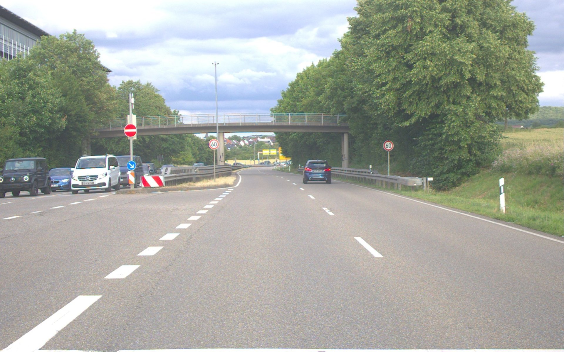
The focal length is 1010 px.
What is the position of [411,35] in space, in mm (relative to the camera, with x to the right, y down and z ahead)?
(6514, -6709, 49707)

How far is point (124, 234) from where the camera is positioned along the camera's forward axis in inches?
797

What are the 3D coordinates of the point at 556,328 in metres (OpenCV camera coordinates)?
(2.48, 1.40, 9.05)

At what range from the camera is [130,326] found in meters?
9.20

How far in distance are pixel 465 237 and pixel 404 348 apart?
466 inches

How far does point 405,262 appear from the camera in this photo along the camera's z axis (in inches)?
589

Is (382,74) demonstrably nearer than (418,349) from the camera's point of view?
No

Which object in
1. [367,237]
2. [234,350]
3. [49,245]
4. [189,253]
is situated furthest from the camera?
[367,237]

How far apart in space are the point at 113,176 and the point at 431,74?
16.4 meters

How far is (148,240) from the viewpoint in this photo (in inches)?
737

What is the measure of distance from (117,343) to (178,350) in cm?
63

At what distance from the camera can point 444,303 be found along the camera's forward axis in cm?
1071

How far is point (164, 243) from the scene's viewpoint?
59.1ft

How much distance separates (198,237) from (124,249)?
112 inches

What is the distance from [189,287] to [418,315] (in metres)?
3.10

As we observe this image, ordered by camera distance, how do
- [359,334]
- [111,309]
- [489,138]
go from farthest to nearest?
[489,138]
[111,309]
[359,334]

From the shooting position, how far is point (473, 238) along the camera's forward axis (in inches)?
767

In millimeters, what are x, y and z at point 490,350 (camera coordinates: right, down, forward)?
(1667, 1407, 7983)

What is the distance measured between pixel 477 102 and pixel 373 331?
1642 inches

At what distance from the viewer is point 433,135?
55.5 metres

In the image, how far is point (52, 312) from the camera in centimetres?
992

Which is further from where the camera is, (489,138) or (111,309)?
(489,138)
